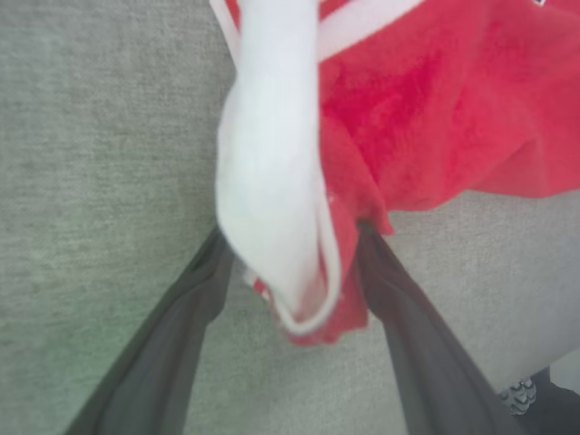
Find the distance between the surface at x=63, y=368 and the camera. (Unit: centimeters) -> 9.1 cm
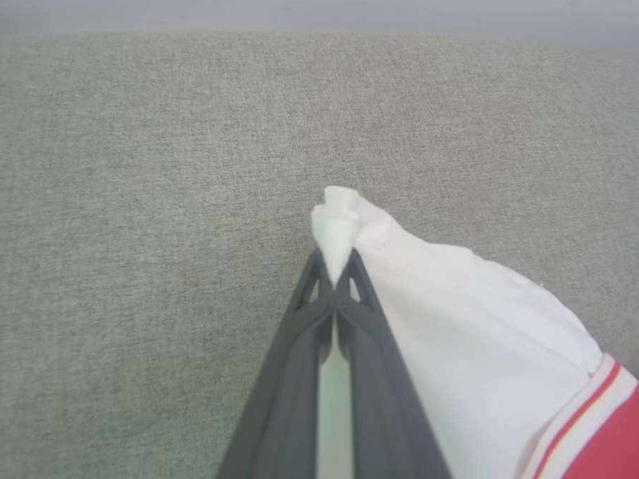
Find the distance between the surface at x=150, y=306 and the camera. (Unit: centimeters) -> 14.5 cm
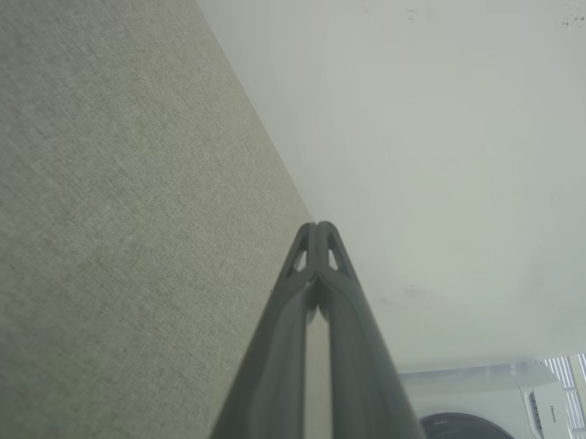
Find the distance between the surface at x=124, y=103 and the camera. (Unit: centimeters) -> 19.6 cm
